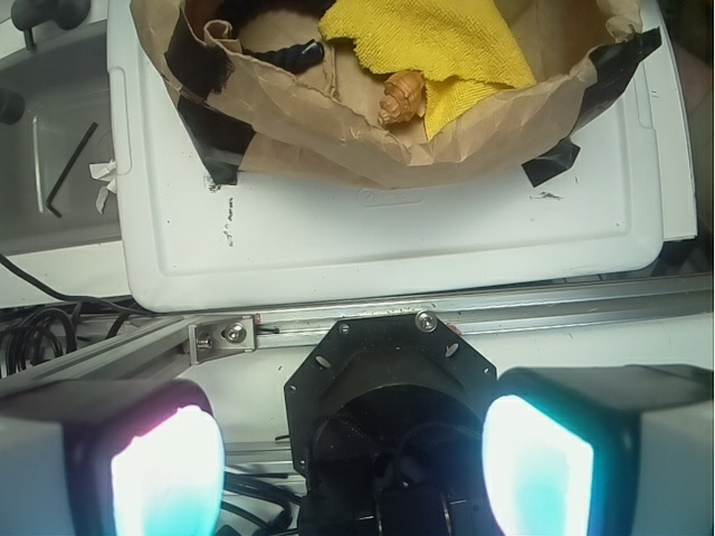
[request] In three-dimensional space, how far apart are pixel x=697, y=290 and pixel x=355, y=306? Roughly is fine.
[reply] Approximately 29 cm.
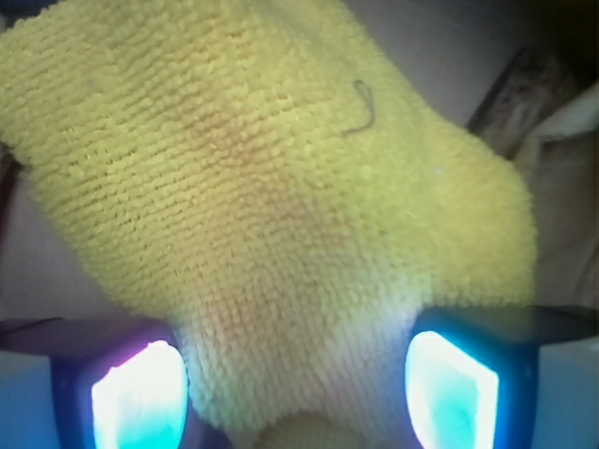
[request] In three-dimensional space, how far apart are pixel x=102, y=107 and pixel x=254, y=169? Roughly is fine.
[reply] Approximately 4 cm.
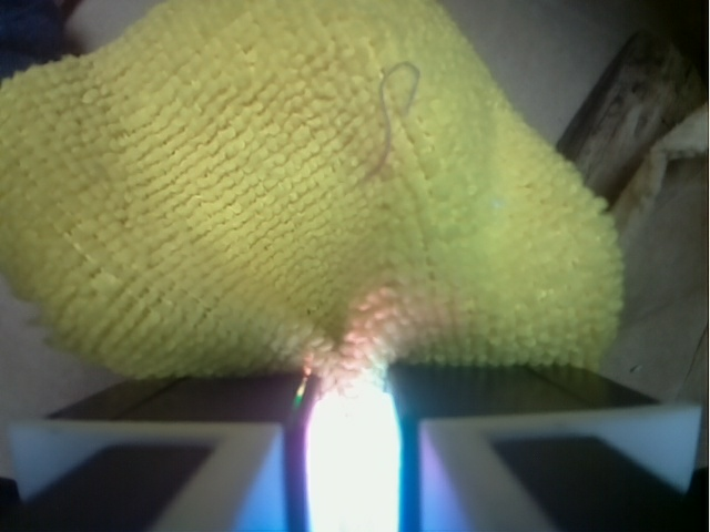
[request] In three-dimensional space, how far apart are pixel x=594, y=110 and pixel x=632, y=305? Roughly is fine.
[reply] Approximately 5 cm.
